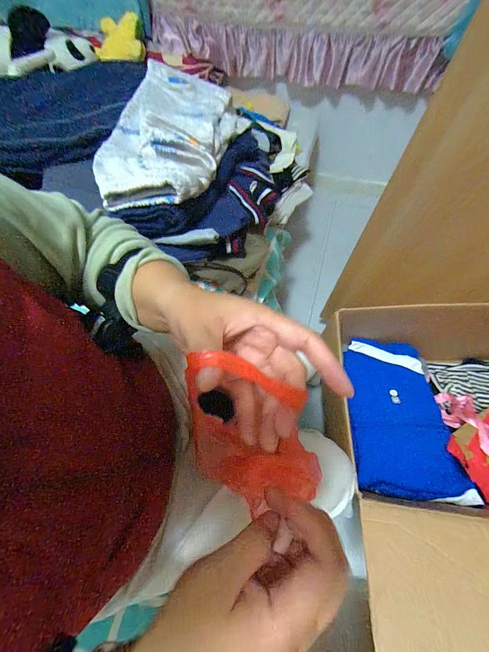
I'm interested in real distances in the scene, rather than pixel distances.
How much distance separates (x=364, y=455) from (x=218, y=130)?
767mm

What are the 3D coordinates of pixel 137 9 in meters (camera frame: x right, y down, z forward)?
(-0.426, -1.256, 1.064)

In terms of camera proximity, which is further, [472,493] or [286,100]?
[286,100]

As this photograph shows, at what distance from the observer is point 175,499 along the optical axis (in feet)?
1.17

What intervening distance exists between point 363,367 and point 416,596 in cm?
48.2

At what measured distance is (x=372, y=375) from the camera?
2.497 ft

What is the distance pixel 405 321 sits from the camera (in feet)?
2.27

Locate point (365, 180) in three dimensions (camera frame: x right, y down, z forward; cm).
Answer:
(56.4, -67.9, 125.1)

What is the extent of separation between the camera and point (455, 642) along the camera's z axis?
1.126ft

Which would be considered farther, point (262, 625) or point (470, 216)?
point (470, 216)

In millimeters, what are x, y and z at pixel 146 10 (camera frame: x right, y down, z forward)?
(-378, -1214, 1031)

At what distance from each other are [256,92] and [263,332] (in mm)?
1237

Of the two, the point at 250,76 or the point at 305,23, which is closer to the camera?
the point at 305,23

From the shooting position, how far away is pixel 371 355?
0.78 meters

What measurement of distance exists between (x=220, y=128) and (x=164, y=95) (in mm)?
132

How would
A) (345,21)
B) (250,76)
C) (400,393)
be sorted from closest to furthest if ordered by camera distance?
1. (400,393)
2. (345,21)
3. (250,76)

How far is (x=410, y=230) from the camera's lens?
0.58 metres

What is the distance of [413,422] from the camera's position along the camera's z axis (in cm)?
68.4

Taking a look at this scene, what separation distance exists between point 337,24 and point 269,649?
1.31 metres

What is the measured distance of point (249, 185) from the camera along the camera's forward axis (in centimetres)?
50.9

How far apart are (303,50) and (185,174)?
36.83 inches

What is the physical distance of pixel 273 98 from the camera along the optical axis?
105.7 centimetres

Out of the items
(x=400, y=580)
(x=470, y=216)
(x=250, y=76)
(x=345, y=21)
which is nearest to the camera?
(x=400, y=580)
